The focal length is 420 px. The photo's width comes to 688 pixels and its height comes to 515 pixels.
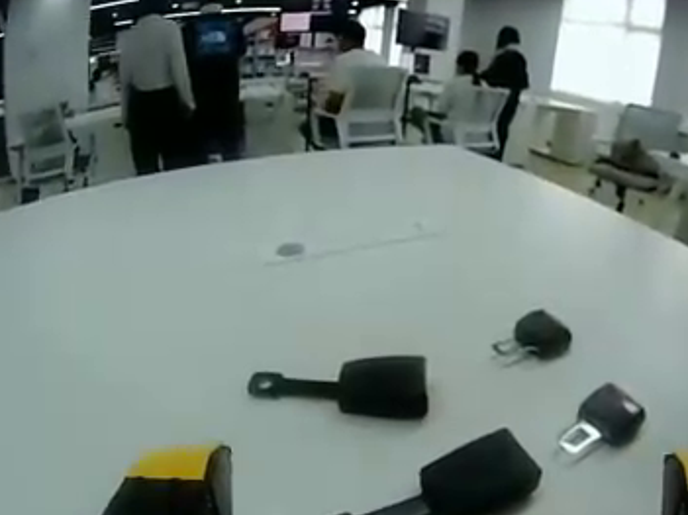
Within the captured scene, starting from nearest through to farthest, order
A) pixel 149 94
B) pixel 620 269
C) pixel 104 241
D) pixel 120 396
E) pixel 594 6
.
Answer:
pixel 120 396 → pixel 620 269 → pixel 104 241 → pixel 149 94 → pixel 594 6

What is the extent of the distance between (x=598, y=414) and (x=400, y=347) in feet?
0.664

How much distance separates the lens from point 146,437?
0.988ft

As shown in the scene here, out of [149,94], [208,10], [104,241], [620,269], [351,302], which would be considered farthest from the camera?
[208,10]

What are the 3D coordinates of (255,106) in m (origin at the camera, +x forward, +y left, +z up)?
(3.444, 0.816, 1.297)

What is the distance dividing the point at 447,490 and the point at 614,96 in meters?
5.784

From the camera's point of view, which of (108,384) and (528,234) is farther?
(528,234)

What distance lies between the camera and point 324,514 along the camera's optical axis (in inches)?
9.71

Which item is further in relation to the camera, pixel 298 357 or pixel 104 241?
pixel 104 241

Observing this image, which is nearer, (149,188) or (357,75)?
(149,188)

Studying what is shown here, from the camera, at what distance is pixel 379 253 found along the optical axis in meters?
0.608

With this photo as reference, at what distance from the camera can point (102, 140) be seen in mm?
2822

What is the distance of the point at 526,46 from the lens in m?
5.473

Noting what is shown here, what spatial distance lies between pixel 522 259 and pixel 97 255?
0.686 metres

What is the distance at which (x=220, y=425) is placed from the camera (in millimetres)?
319

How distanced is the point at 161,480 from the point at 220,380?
29.2 centimetres

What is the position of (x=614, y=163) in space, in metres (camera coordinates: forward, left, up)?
(2.705, -2.075, 0.764)

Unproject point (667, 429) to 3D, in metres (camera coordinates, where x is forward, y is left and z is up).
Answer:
(0.268, -0.282, -0.160)

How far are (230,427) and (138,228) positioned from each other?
0.523m

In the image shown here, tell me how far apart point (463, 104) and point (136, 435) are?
386.7 cm

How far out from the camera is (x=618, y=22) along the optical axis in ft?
13.076

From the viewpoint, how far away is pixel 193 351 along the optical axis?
406 millimetres

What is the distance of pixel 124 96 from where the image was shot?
98.76 inches
